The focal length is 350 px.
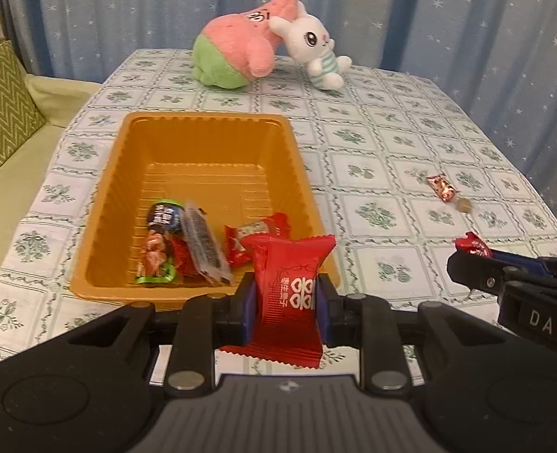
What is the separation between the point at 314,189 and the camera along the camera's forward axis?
44.8 cm

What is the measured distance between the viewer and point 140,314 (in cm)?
9.1

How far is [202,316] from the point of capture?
9.1cm

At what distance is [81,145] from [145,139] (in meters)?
0.118

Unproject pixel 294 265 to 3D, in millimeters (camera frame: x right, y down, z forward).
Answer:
(7, 17, 150)

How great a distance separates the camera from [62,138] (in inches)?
17.62

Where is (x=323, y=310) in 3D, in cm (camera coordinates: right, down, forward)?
(1.5, 2.8, 11.3)

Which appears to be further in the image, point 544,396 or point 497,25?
point 497,25

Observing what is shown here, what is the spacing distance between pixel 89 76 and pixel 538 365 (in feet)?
4.635

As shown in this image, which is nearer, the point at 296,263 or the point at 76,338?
the point at 76,338

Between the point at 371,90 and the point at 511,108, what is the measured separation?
544mm

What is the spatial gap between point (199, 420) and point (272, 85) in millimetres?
673

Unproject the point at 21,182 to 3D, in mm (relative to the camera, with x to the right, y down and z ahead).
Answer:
(-771, -112, 824)

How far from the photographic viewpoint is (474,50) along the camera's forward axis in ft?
2.627

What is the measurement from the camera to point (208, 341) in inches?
3.10

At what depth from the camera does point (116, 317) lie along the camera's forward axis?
8.8cm

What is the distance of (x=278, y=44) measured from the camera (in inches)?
23.62

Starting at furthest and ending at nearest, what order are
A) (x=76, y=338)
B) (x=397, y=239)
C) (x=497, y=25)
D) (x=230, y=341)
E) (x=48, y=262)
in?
(x=497, y=25) > (x=397, y=239) > (x=48, y=262) > (x=230, y=341) > (x=76, y=338)

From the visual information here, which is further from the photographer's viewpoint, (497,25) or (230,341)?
(497,25)

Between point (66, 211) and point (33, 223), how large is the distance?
0.046 m

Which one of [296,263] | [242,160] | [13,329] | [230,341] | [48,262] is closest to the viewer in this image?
[230,341]

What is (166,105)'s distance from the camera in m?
0.548

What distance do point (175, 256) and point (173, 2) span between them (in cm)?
87.0
